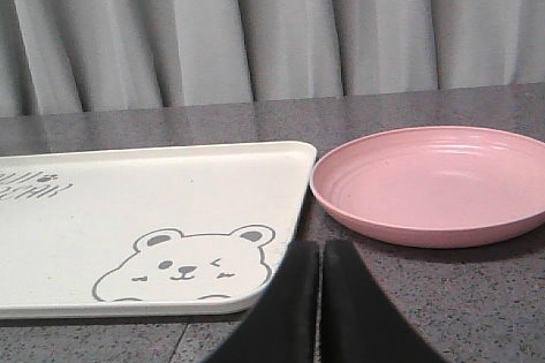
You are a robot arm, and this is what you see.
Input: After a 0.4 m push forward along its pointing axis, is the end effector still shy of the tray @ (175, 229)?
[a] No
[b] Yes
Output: [a]
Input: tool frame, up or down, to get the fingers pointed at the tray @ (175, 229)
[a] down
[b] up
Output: [a]
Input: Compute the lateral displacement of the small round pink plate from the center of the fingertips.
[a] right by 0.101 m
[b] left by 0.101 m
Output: [a]
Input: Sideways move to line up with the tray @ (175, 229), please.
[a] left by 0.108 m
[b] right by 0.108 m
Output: [a]
